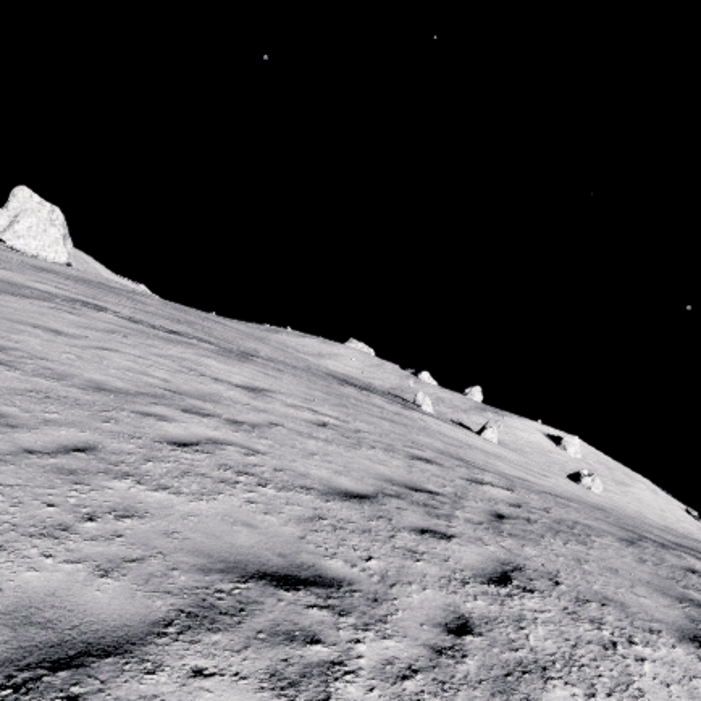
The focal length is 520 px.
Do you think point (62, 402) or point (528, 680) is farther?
point (62, 402)

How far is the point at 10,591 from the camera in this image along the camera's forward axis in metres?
3.08

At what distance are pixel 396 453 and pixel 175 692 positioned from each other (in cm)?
770

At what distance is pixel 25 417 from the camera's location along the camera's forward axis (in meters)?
5.87

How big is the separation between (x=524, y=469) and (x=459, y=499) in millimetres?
8899

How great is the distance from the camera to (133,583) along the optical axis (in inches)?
136

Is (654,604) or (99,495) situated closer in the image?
(99,495)

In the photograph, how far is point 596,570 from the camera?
21.1ft

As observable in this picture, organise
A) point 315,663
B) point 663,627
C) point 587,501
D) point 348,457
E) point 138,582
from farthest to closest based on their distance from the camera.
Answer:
point 587,501 → point 348,457 → point 663,627 → point 138,582 → point 315,663

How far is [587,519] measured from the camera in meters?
9.81

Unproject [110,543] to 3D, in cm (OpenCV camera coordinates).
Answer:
(-178, 147, 388)

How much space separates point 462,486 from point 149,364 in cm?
669

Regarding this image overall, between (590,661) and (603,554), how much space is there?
391 centimetres

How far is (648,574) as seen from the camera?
711 cm

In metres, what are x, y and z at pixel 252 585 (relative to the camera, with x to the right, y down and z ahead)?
(-0.73, 1.79, 3.81)

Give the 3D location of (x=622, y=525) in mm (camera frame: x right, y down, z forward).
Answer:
(6083, 3952, 10817)

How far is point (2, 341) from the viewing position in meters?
8.96

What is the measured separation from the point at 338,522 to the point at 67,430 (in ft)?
10.3

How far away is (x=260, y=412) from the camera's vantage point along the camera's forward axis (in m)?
9.85

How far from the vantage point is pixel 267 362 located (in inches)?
700

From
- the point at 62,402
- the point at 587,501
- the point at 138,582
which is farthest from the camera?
the point at 587,501

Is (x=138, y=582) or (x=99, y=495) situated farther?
(x=99, y=495)

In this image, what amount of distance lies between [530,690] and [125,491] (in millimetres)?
3777
